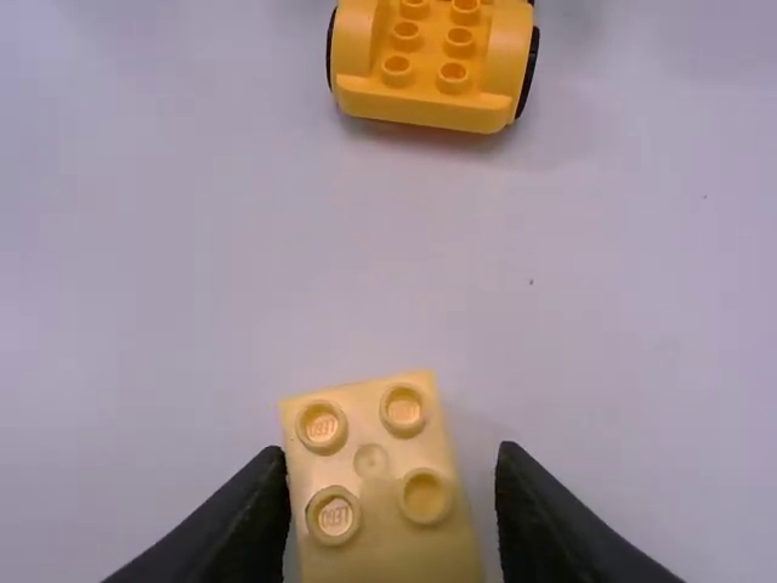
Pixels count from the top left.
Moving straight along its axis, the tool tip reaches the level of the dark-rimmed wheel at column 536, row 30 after 0.085 meters.
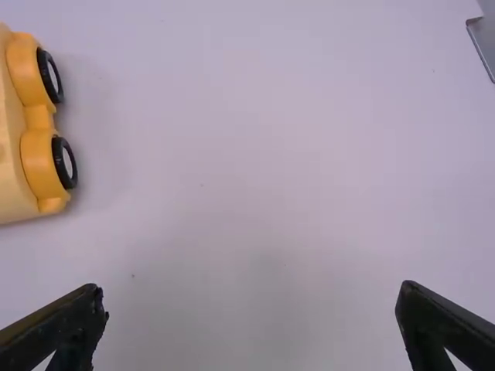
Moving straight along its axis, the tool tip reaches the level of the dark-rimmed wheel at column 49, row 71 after 0.085 meters.
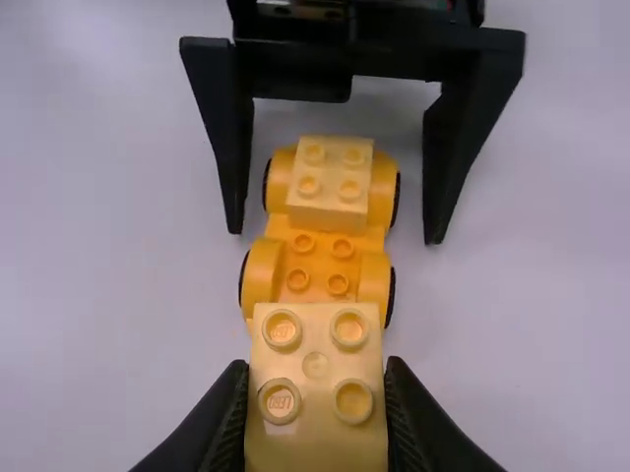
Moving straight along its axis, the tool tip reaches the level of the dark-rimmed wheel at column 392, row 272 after 0.063 meters.
